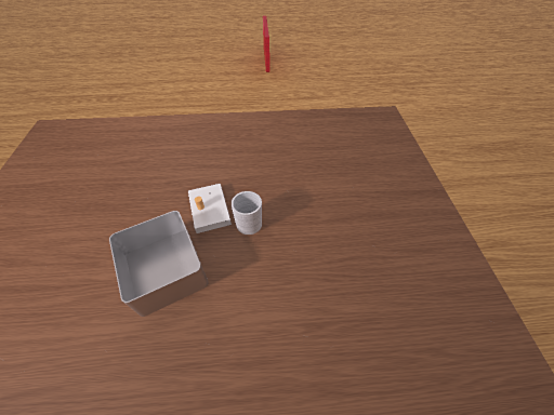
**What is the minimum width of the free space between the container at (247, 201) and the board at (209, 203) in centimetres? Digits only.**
1

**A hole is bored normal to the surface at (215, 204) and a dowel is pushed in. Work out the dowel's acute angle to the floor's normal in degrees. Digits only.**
0

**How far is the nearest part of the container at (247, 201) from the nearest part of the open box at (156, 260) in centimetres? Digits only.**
9

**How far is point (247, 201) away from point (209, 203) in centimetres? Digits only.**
9

